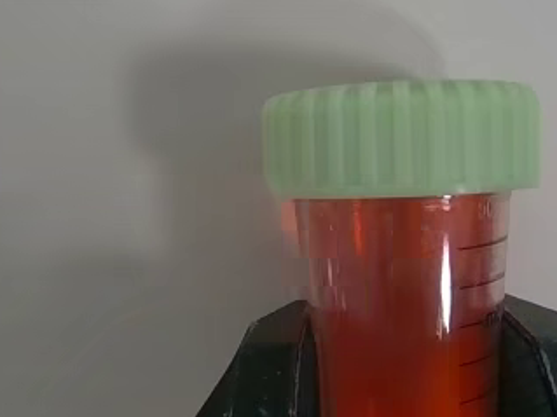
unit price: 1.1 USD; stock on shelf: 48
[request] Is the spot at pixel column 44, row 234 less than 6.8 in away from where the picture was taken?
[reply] yes
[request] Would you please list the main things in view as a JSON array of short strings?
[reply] ["red translucent container with markings", "pale green ridged cap", "dark gripper fingers", "plain pale grey surface"]
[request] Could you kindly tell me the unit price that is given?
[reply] 1.1 USD
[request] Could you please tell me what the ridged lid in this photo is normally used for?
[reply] It is normally used to close a container so that its contents don't spill.
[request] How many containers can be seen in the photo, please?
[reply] Just one
